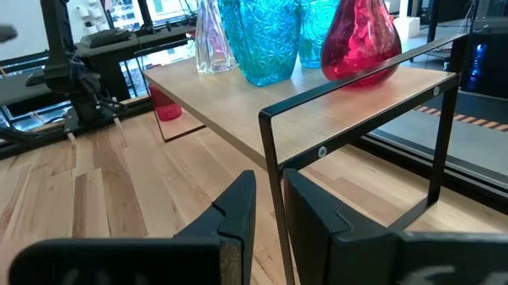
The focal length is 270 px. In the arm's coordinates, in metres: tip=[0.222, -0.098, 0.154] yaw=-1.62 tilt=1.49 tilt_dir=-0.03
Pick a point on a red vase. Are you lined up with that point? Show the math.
Red vase: pixel (362, 42)
Where the gripper would land, going straight down: below the picture
Error right in the picture ≈ 0.093 m
Error up in the picture ≈ 0.148 m
Picture right, in the arm's axes = (cos(yaw), sin(yaw)) = (cos(-1.62), sin(-1.62)) = (-0.049, -0.999)
Picture up, in the arm's axes = (-sin(yaw), cos(yaw)) = (0.999, -0.049)
Move = error right * picture right + error up * picture up = 0.093 * (-0.049, -0.999) + 0.148 * (0.999, -0.049) = (0.143, -0.100) m
Goal = tip + move = (0.222, -0.098) + (0.143, -0.100) = (0.365, -0.198) m
Length of the move = sqrt(0.143^2 + (-0.100)^2) = 0.174 m
Lined up (within 0.02 m)? 0.174 >= 0.02, so no
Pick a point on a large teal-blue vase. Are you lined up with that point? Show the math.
Large teal-blue vase: pixel (259, 7)
Where the gripper would land, going straight down: below the picture
Error right in the picture ≈ 0.014 m
Error up in the picture ≈ 0.191 m
Picture right, in the arm's axes = (cos(yaw), sin(yaw)) = (cos(-1.62), sin(-1.62)) = (-0.049, -0.999)
Picture up, in the arm's axes = (-sin(yaw), cos(yaw)) = (0.999, -0.049)
Move = error right * picture right + error up * picture up = 0.014 * (-0.049, -0.999) + 0.191 * (0.999, -0.049) = (0.190, -0.023) m
Goal = tip + move = (0.222, -0.098) + (0.190, -0.023) = (0.412, -0.121) m
Length of the move = sqrt(0.190^2 + (-0.023)^2) = 0.191 m
Lined up (within 0.02 m)? 0.191 >= 0.02, so no
